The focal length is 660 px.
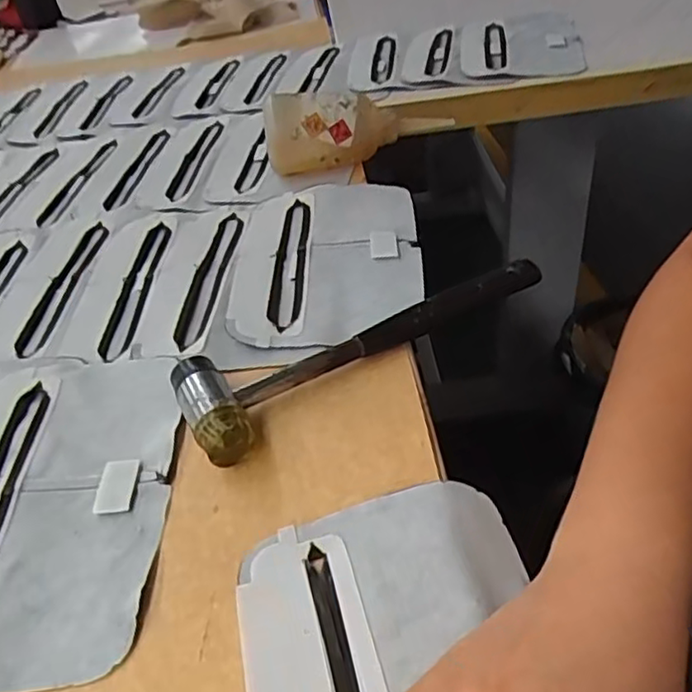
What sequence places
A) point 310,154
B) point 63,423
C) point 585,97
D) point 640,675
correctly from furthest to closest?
1. point 585,97
2. point 310,154
3. point 63,423
4. point 640,675

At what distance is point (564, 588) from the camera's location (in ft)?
0.742

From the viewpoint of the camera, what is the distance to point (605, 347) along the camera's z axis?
3.604 ft

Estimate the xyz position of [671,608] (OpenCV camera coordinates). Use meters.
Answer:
(0.109, 0.087, 0.219)

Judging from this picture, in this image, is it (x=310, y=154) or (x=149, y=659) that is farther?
(x=310, y=154)

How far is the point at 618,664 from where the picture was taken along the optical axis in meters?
0.200

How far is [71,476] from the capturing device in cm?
35.0

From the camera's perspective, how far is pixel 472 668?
0.212m

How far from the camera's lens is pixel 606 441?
0.292m

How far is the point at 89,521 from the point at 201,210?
0.304 metres

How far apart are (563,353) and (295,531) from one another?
0.808 meters

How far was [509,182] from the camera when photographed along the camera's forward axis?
89.0 cm

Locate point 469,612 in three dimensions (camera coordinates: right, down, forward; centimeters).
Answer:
(5.0, 10.9, 26.9)

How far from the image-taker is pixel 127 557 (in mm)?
311

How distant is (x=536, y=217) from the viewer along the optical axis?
0.961 meters

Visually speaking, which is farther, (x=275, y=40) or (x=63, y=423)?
(x=275, y=40)

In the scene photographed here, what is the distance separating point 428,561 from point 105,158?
1.745 ft

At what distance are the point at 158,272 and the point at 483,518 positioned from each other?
0.959 ft

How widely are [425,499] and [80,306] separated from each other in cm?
28.3

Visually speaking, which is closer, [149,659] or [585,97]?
[149,659]

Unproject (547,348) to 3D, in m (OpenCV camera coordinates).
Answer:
(0.354, 0.005, 1.152)

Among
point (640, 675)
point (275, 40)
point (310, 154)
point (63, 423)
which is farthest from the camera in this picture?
point (275, 40)
